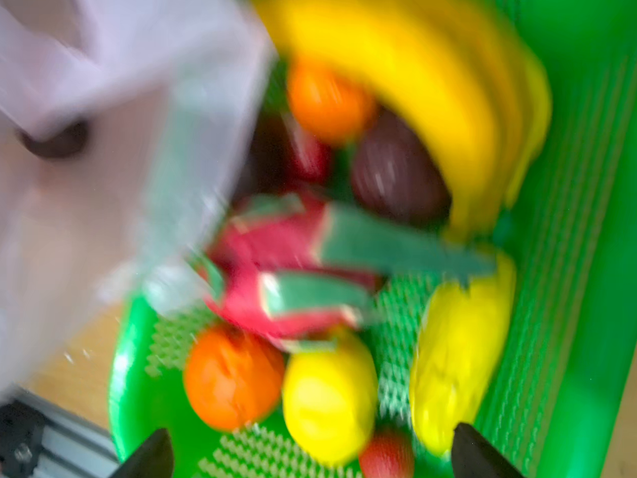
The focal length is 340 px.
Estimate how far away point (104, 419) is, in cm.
35.0
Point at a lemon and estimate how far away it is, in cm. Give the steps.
Position in the image: (330, 398)
Edges: (283, 397), (377, 397)
Span in pixels = 377 - 283 = 94 px
Actual span ~ 6.5 cm
Distance from the camera = focal length * actual span / span in pixels = 340 * 6.5 / 94 = 23.5 cm
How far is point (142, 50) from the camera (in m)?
0.154
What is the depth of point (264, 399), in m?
0.243
